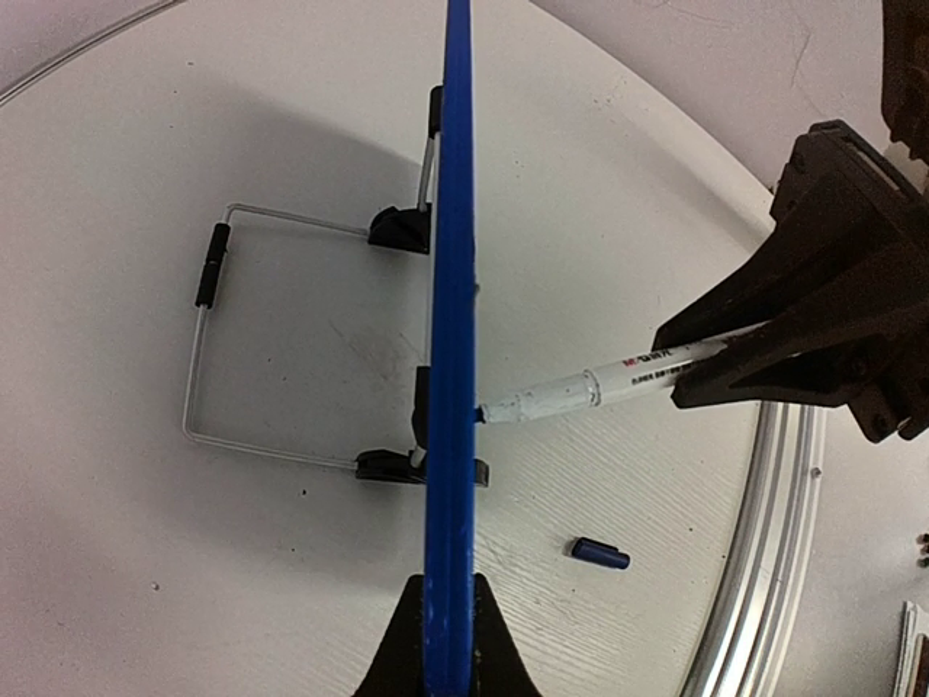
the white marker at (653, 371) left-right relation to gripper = right
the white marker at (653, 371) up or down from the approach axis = up
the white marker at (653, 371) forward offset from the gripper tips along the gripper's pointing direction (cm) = 4
